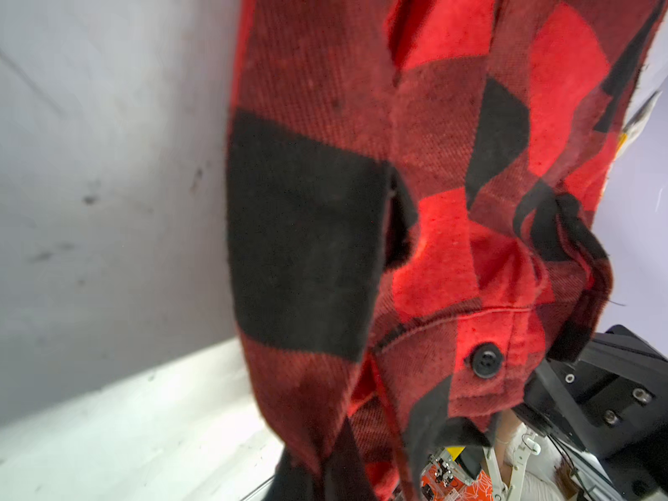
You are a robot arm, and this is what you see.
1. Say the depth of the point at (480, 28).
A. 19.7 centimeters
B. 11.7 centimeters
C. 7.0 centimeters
C.
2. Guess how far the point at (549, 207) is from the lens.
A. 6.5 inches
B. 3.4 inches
A.
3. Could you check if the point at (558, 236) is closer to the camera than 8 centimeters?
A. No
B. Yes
A.
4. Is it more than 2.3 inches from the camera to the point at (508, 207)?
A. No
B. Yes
B.
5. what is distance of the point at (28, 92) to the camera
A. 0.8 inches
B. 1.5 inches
B.
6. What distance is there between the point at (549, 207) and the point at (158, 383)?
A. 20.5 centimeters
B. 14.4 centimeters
A.
